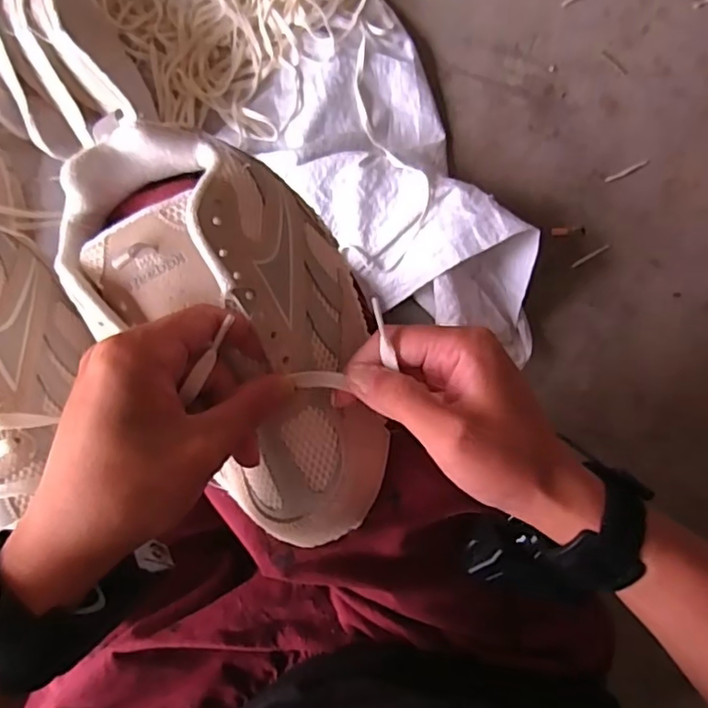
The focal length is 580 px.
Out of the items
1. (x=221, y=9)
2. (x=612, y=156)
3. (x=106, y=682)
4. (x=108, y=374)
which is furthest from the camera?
(x=612, y=156)

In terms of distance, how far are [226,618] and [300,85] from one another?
686 mm

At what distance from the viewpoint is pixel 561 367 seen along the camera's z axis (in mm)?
866

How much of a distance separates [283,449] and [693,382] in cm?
80.4

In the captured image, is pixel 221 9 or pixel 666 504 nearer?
pixel 221 9

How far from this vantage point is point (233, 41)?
78.6 centimetres

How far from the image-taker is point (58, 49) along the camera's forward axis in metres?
0.665

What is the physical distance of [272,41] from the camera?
2.574 feet

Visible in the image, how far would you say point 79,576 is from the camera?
0.759 ft

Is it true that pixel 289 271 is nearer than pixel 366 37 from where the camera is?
Yes

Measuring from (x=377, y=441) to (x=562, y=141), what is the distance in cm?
69.7

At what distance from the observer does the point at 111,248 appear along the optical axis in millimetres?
281

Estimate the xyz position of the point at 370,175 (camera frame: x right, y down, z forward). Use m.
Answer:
(0.021, -0.237, 0.776)

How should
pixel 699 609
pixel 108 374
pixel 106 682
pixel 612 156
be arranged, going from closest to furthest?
1. pixel 108 374
2. pixel 699 609
3. pixel 106 682
4. pixel 612 156

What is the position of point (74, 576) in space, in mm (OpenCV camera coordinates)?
(-110, 88, 230)

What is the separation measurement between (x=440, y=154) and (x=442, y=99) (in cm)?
8.2

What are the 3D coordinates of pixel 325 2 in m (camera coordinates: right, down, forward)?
(-0.037, -0.466, 0.773)

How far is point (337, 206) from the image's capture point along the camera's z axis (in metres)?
0.789

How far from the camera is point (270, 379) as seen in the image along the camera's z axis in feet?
0.940

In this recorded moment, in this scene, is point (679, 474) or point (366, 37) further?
point (679, 474)

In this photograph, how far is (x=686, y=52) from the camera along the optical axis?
0.855 m

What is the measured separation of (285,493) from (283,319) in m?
0.095

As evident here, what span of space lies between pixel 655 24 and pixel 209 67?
0.641m
